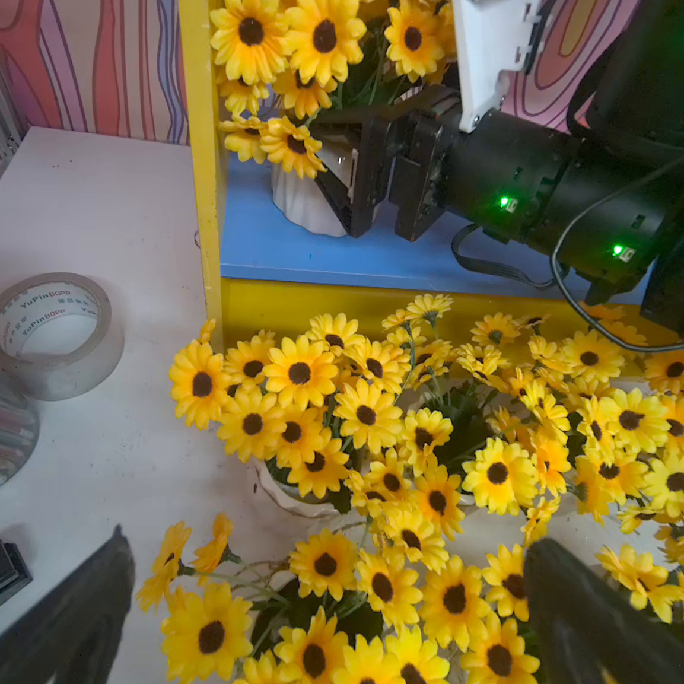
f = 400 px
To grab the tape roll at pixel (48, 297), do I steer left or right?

left

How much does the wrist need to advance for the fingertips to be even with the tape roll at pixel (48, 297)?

27.8 cm

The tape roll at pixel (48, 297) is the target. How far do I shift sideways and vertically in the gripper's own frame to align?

25.5 cm to the left and 4.8 cm down

